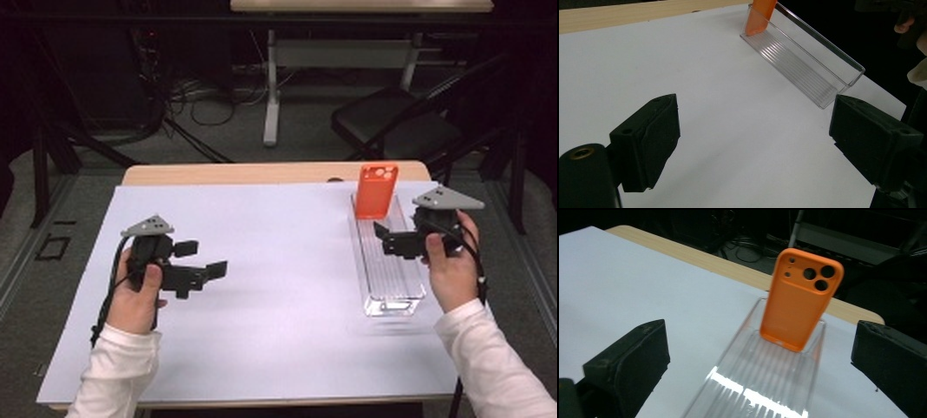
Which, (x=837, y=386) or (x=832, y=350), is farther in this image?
(x=832, y=350)

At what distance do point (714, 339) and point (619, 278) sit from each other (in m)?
0.253

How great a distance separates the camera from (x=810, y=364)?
0.290m

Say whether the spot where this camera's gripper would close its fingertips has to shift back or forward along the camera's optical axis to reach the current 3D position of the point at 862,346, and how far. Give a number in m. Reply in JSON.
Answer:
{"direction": "back", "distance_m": 0.031}

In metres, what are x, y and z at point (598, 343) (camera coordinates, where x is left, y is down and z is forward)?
(0.217, 0.046, 0.281)

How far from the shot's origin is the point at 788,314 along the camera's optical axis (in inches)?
10.62

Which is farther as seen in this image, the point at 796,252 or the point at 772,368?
the point at 772,368

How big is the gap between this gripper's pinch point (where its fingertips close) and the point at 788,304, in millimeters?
158

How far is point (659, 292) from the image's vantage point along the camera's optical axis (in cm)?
37.4

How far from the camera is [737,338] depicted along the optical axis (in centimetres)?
31.5

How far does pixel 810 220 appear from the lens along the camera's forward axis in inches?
65.65

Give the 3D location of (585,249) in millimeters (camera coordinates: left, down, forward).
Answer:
(378, -155, 450)

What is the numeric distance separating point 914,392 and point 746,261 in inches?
68.09

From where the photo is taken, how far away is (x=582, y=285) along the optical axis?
364mm

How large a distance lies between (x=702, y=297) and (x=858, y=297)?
0.956 metres

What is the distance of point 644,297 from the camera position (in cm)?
35.9

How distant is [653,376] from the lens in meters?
0.073

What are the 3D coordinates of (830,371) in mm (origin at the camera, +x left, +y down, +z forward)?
(-135, 90, 288)

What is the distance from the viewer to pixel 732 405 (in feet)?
0.784

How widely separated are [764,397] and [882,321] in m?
0.341

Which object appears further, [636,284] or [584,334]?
[636,284]

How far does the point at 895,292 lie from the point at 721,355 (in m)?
1.237

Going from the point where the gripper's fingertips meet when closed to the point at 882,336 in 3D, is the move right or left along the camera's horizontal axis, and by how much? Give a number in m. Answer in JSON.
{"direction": "right", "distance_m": 0.045}

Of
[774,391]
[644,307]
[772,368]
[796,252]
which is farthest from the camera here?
[644,307]

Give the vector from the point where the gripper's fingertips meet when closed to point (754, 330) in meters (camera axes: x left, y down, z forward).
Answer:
(-0.012, 0.022, 0.216)

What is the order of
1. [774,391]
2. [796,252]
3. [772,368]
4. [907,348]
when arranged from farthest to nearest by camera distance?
[772,368] → [774,391] → [796,252] → [907,348]

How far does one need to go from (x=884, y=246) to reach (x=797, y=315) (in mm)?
1554
